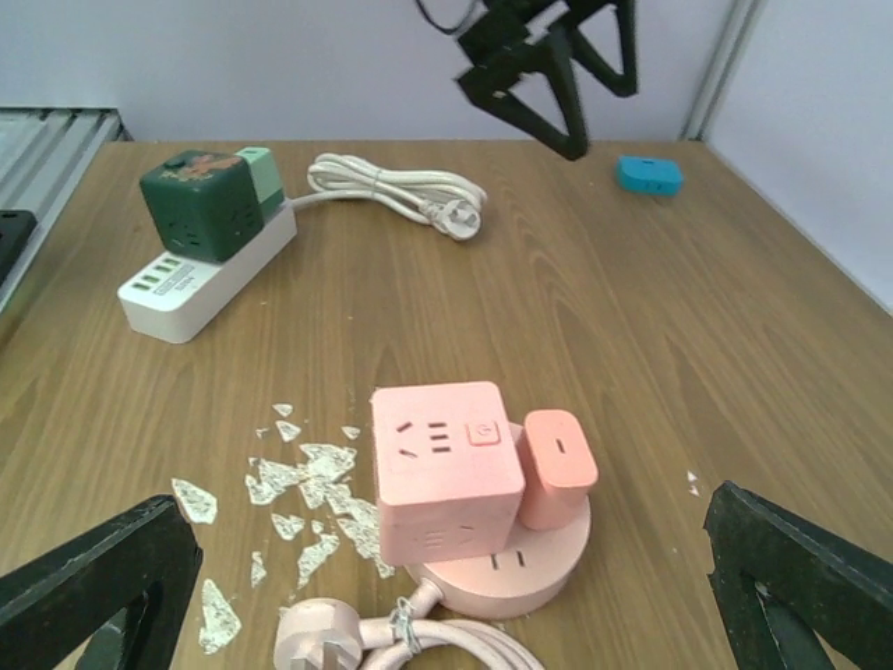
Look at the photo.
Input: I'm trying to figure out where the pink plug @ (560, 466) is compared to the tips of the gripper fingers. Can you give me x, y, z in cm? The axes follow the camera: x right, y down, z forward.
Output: (5.0, 2.6, 15.1)
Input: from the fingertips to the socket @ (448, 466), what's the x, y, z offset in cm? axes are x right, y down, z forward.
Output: (-0.1, 2.0, 12.8)
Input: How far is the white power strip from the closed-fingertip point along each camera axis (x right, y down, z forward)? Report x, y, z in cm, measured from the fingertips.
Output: (-18.5, -5.8, 26.8)
